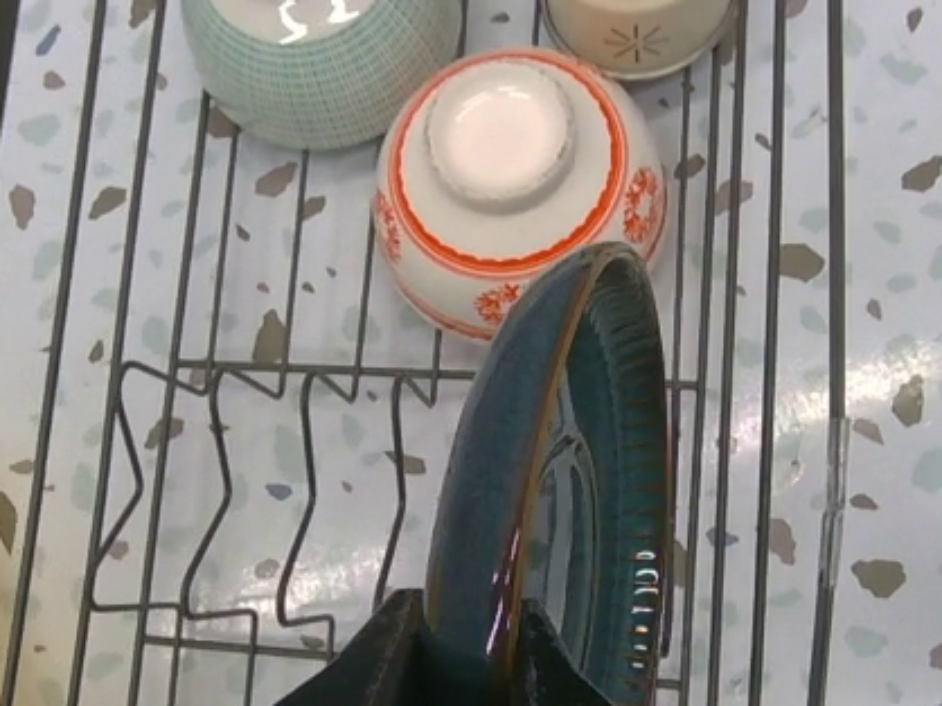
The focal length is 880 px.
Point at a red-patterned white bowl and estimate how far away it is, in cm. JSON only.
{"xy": [519, 161], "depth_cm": 28.0}
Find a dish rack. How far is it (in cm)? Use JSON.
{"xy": [260, 353], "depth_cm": 36.8}
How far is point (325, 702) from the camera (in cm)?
9.4
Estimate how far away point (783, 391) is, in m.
0.345
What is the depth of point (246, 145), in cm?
37.9
